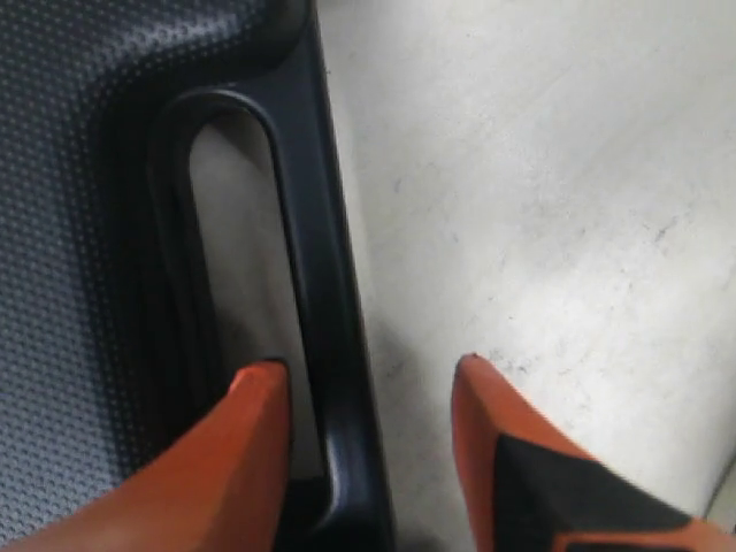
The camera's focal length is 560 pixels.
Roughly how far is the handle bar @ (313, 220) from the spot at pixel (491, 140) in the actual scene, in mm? 64 millimetres
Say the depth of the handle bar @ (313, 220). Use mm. 116 millimetres
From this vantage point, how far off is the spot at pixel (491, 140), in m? 0.155 metres
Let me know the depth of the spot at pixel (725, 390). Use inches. 6.4 inches
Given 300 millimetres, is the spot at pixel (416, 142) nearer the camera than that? yes
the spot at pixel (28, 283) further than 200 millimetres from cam no
